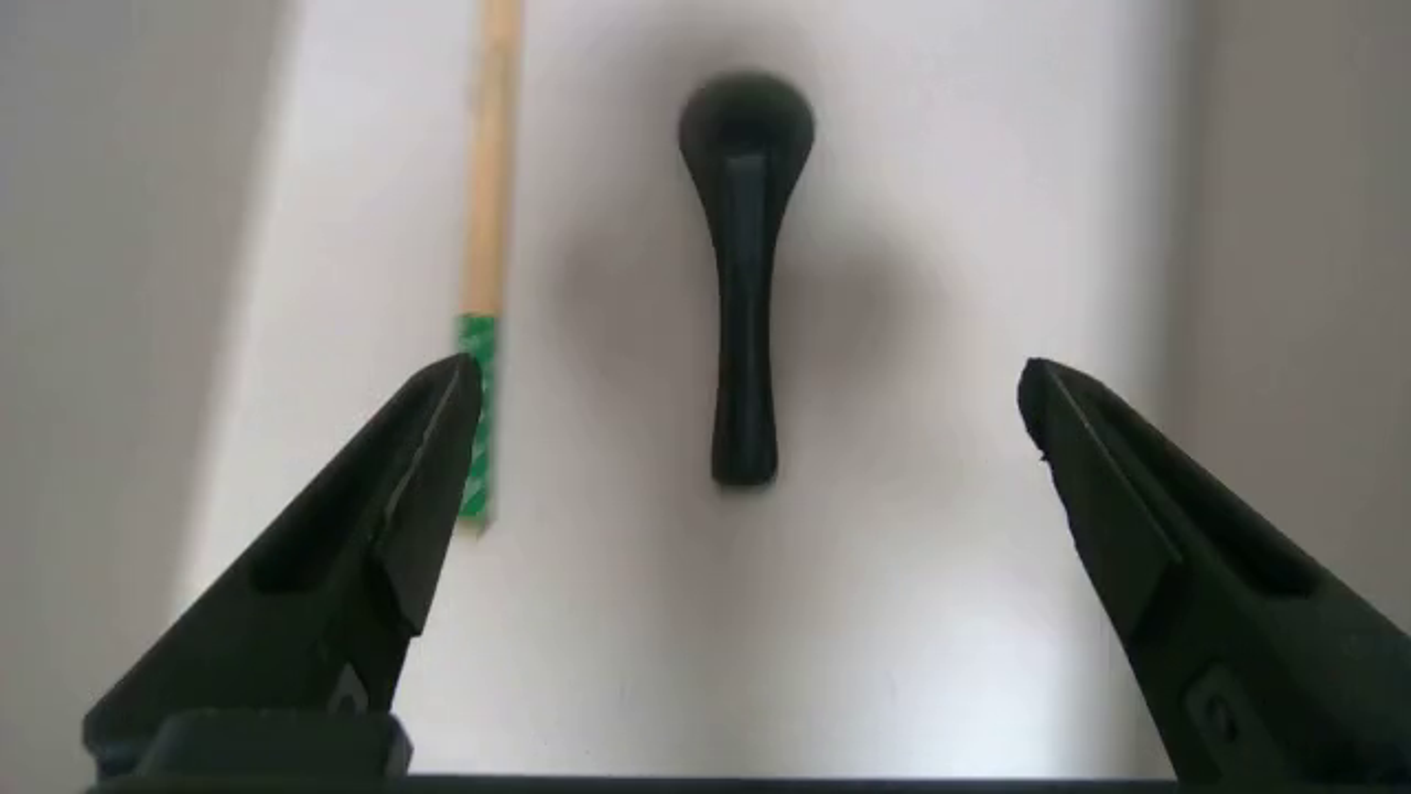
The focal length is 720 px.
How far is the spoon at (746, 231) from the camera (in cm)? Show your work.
Actual size ≈ 14.1 cm
Opposite edges: (746, 73), (746, 486)
Apparent size = 486 - 73 = 413 px
Depth = focal length * actual size / apparent size = 720 * 14.1 / 413 = 24.6 cm
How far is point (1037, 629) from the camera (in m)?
0.236
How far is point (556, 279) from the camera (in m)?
0.258
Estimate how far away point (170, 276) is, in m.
0.230
